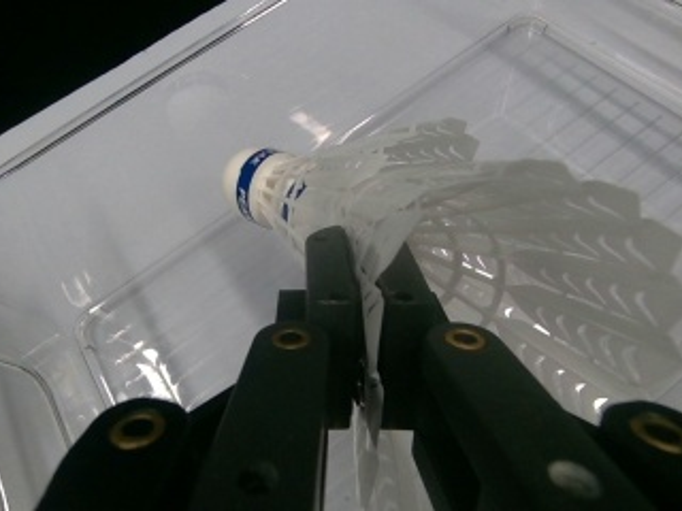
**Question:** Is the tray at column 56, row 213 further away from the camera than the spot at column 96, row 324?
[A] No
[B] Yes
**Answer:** [B]

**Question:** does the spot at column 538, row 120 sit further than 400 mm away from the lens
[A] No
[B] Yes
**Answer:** [A]

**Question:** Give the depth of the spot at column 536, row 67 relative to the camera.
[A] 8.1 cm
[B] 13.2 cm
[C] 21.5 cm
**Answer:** [C]

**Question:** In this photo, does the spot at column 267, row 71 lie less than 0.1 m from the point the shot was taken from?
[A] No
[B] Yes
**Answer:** [A]

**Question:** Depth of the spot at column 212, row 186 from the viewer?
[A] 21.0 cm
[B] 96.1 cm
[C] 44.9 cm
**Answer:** [A]

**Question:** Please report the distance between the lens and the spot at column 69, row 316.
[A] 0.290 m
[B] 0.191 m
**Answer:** [B]

